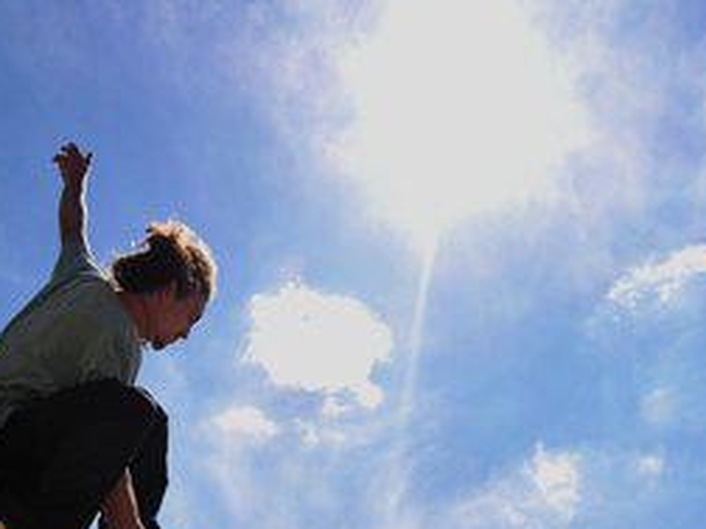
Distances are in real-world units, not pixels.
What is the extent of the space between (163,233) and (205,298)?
1.36 ft

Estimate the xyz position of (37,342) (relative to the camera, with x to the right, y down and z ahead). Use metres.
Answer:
(-1.53, 0.38, 4.21)

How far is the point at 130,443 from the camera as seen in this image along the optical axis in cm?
414

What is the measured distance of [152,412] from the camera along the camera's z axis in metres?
4.25

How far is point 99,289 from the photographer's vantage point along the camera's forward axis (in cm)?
437

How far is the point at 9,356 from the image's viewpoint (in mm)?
4240

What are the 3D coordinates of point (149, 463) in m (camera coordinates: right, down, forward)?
(-1.14, 1.12, 4.89)

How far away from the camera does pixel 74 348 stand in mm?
4187

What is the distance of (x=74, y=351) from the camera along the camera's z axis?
4.19 m

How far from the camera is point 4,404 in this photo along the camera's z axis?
4.23 metres

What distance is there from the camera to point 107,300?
4318 mm

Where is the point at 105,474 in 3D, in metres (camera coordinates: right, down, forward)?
(-1.16, 0.99, 4.05)

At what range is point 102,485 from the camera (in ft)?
13.3
